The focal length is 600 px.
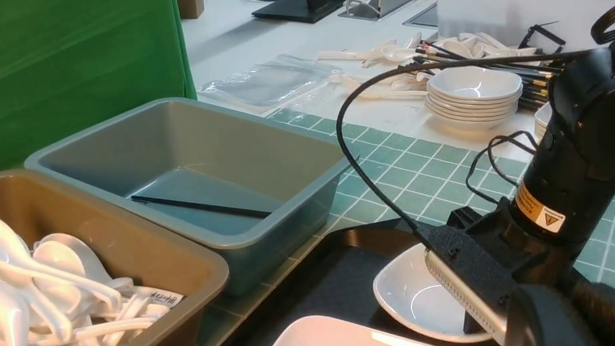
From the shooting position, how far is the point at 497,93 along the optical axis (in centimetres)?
90.5

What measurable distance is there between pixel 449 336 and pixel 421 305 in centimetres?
4.7

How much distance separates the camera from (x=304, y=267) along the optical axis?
61.5cm

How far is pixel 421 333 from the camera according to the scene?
499mm

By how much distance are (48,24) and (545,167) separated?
1.679ft

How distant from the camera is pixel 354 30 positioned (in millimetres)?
1360

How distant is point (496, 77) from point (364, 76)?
0.248 meters

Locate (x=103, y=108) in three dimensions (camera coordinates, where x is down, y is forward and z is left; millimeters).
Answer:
(-77, 724, 242)

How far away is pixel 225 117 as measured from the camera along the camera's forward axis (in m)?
0.733

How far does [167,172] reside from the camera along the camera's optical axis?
786 millimetres

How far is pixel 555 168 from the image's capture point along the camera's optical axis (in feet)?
1.289

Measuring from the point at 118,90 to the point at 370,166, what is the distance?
33.2 cm

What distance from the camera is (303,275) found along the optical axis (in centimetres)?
60.5

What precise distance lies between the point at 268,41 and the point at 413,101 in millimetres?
436

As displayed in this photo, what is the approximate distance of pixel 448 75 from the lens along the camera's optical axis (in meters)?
0.938

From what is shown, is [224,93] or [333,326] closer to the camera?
[333,326]

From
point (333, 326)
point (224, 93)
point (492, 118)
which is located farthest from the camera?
point (224, 93)

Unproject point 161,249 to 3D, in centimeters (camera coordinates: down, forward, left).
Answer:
(6.6, 51.9, 12.5)

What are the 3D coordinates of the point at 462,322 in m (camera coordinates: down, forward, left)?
(0.128, 0.508, -0.133)

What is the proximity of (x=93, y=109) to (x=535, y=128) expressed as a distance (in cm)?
59.7

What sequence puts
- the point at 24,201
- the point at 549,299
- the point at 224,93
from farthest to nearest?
the point at 224,93 → the point at 24,201 → the point at 549,299

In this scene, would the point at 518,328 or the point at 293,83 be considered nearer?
the point at 518,328

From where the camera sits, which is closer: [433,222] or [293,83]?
[433,222]
